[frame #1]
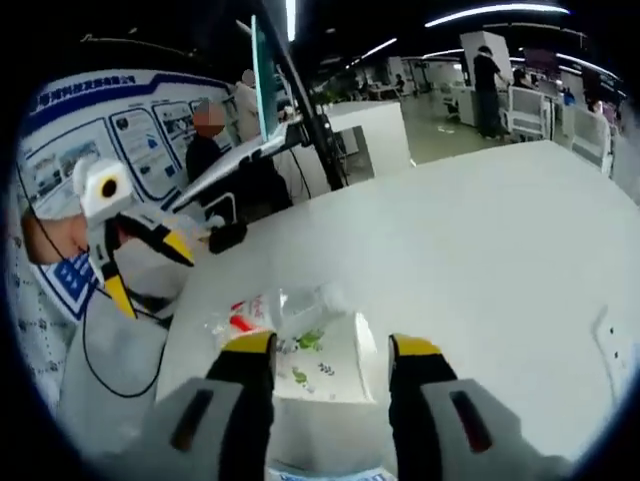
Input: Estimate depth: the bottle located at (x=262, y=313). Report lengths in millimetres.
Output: 178
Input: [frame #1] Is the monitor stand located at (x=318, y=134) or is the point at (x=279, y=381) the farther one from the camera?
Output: monitor stand located at (x=318, y=134)
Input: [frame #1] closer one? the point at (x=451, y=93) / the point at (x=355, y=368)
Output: point at (x=355, y=368)
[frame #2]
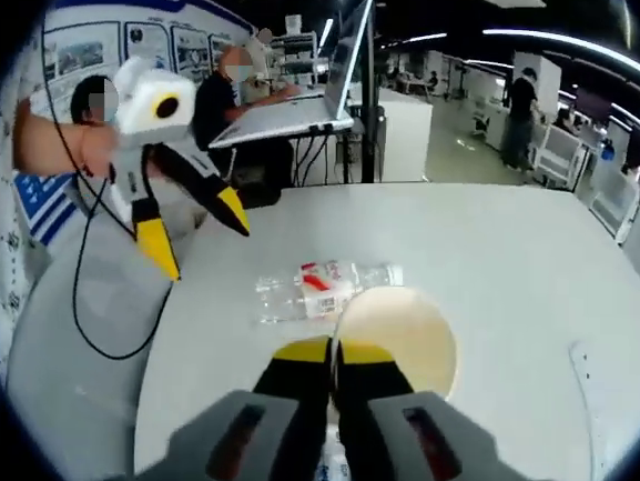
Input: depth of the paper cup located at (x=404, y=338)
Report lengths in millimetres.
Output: 104
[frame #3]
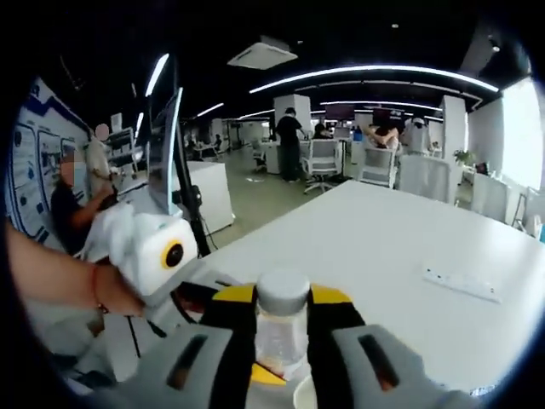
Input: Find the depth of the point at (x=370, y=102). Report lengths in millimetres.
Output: 4295
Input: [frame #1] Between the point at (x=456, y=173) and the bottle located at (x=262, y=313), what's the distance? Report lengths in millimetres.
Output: 414
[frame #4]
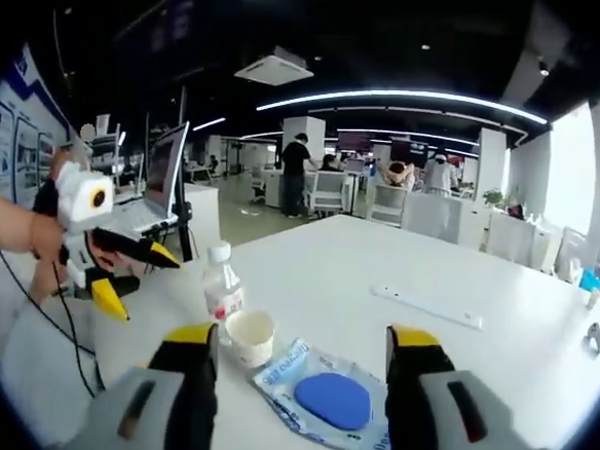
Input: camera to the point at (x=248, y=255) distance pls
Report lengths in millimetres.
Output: 647
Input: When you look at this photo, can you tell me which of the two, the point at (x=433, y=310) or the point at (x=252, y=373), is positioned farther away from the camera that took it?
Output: point at (x=433, y=310)
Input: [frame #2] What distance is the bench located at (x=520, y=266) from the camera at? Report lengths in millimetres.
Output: 281
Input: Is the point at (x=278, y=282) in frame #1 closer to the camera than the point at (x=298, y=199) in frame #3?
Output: Yes
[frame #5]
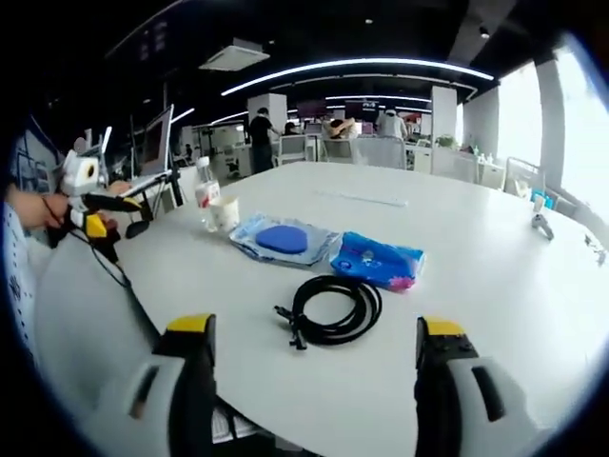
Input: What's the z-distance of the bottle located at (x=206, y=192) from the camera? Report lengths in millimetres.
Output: 395
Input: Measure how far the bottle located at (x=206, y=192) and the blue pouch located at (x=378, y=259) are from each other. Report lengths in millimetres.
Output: 374
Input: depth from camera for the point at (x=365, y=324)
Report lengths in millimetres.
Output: 211
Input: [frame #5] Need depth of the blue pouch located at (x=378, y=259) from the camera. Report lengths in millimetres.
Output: 299
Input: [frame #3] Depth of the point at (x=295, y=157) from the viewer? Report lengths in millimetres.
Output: 3419
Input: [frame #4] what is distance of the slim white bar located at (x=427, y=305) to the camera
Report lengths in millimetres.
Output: 415
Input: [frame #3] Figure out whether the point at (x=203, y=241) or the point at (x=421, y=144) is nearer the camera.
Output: point at (x=203, y=241)
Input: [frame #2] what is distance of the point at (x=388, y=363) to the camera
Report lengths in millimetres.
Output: 79
